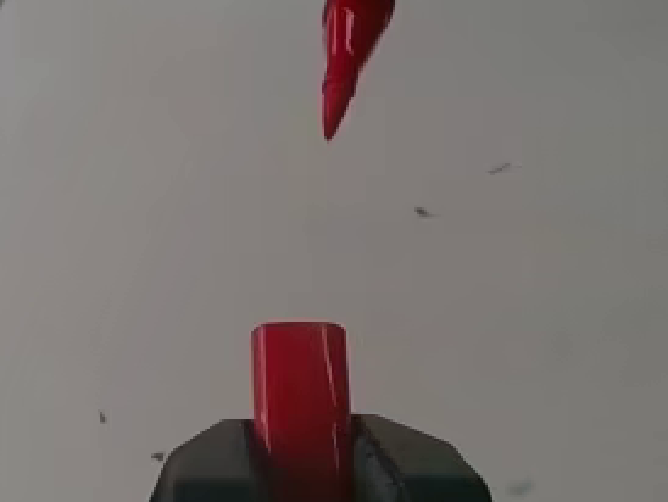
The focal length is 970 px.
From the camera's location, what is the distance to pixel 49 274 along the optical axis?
0.815 feet

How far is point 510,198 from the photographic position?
0.768 feet

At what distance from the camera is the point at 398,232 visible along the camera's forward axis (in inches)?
9.15

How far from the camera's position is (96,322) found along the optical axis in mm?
232

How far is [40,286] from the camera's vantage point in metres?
0.246

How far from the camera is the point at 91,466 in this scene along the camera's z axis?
199 mm

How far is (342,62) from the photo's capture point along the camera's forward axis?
6.68 inches

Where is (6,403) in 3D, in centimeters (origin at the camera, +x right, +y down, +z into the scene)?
(-7.7, 3.6, 21.8)

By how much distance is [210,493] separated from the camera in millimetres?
74

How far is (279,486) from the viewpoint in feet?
0.295

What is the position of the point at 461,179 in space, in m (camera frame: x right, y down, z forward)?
(0.030, -0.017, 0.241)
